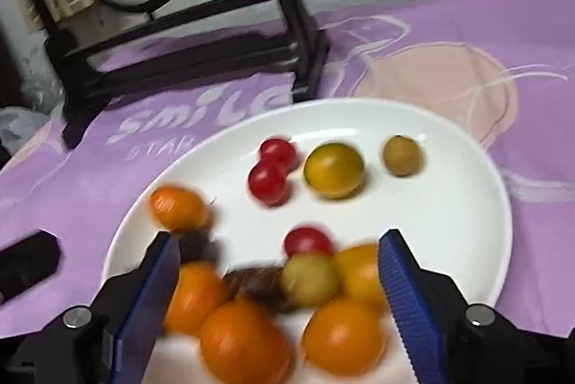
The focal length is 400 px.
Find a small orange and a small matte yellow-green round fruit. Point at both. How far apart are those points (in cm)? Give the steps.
Small orange: at (342, 341), depth ≈ 15.1 cm
Small matte yellow-green round fruit: at (403, 156), depth ≈ 25.2 cm
Gap across the image ≈ 9.1 cm
Depth gap = 25.2 - 15.1 = 10.1 cm
Distance = sqrt(gap across the image^2 + depth gap^2) = sqrt(9.1^2 + 10.1^2) = 13.6 cm
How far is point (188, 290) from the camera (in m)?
0.198
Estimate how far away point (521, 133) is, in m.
0.251
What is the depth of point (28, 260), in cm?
10.9
